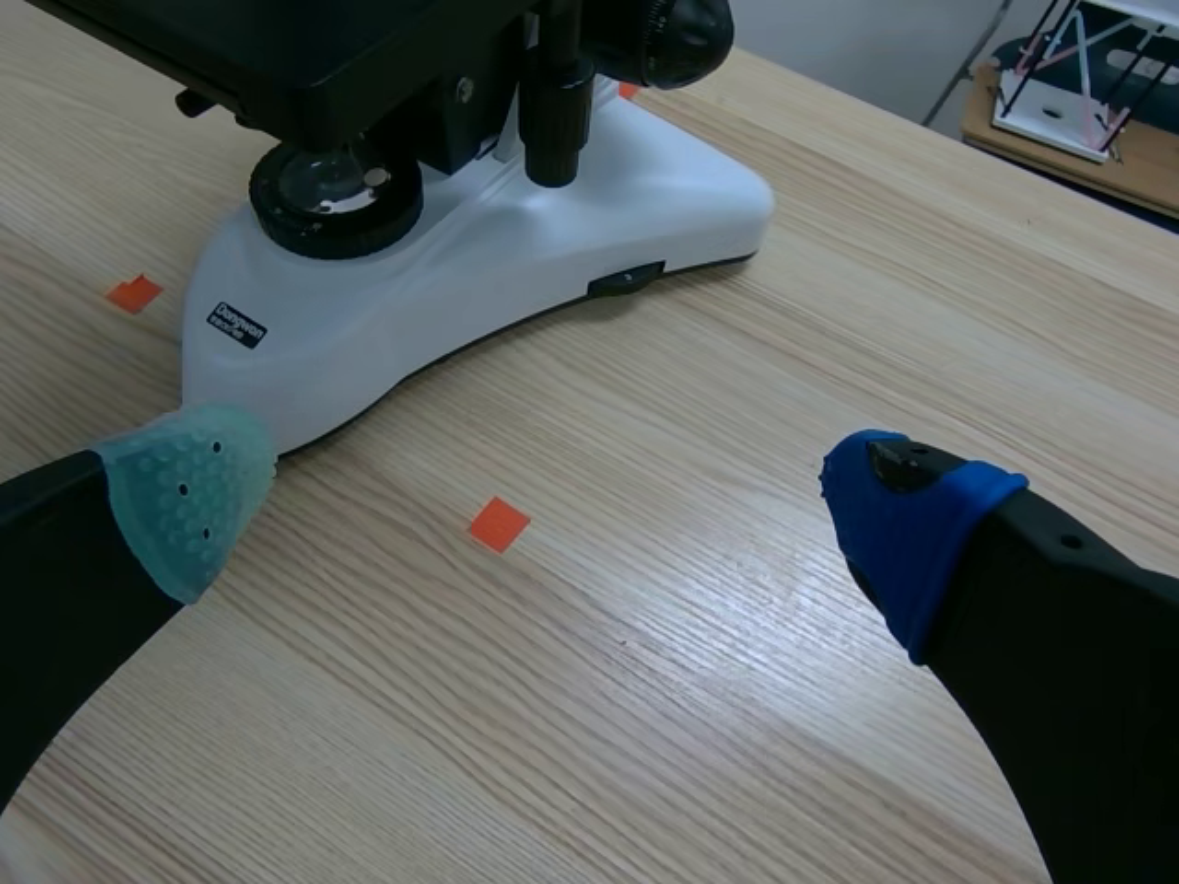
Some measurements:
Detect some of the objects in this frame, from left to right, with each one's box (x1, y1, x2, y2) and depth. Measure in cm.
1. black and white microscope: [33, 0, 774, 453], 30.6 cm
2. orange tape square: [107, 274, 164, 313], 34.4 cm
3. orange tape square: [470, 497, 531, 554], 30.4 cm
4. white metal stand: [993, 0, 1179, 162], 98.3 cm

